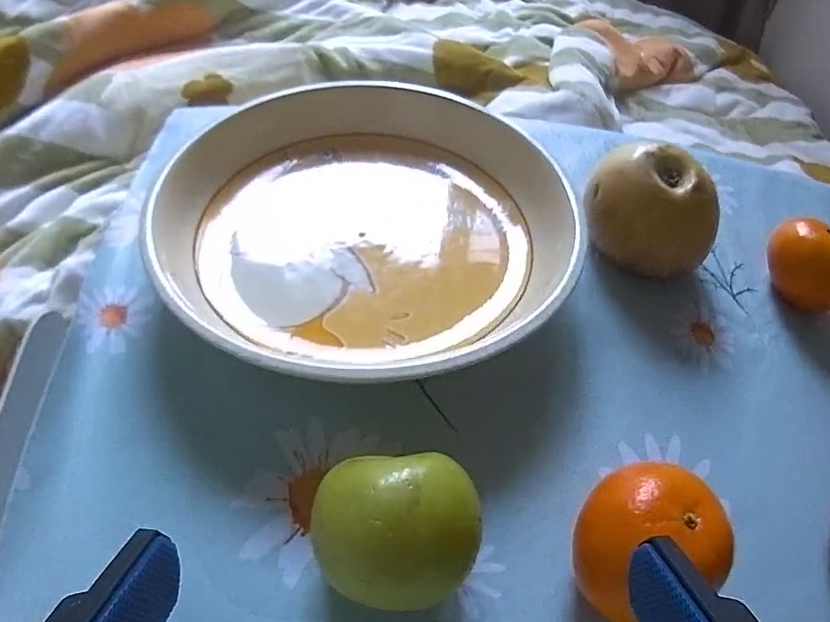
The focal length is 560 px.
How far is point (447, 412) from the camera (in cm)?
22.2
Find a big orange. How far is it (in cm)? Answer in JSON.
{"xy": [640, 503], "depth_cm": 16.2}
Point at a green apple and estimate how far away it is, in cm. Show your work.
Location: (392, 523)
Edge pixels: (311, 531), (480, 531)
Span in the image = 480 - 311 = 169 px
True span ≈ 4.9 cm
Distance = focal length * true span / span in the image = 560 * 4.9 / 169 = 16.2 cm
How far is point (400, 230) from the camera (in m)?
0.265
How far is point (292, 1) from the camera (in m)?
0.744
